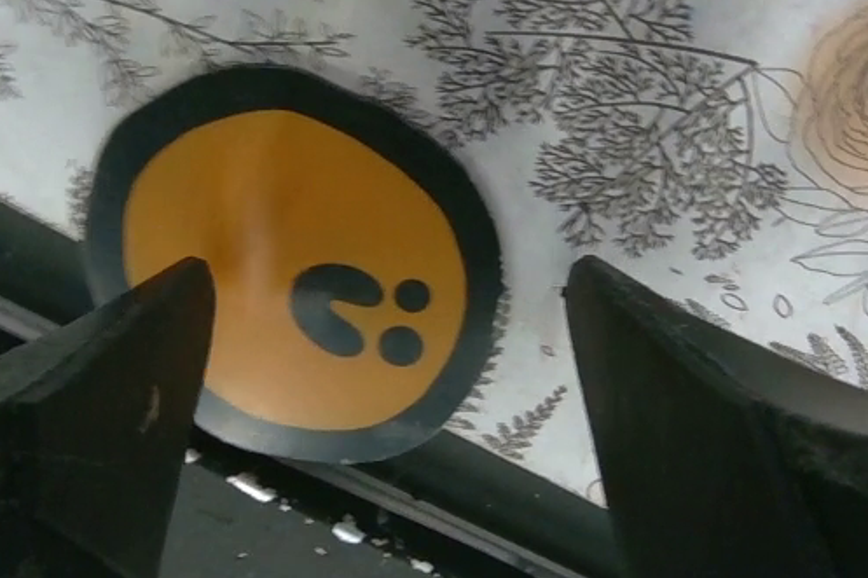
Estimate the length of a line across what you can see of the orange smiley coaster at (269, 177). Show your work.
True size ~ 9.1 cm
Opposite edges: (166, 95), (437, 428)
Apparent size = sqrt((437 - 166)**2 + (428 - 95)**2) = 429 px
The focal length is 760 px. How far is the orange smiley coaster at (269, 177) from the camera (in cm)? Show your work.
Depth = focal length * true size / apparent size = 760 * 9.1 / 429 = 16.1 cm
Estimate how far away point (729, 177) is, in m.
0.146
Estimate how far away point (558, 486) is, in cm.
17.4
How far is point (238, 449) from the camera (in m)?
0.173
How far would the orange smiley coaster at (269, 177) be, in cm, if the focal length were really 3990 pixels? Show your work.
Depth = focal length * true size / apparent size = 3990 * 9.1 / 429 = 84.6 cm
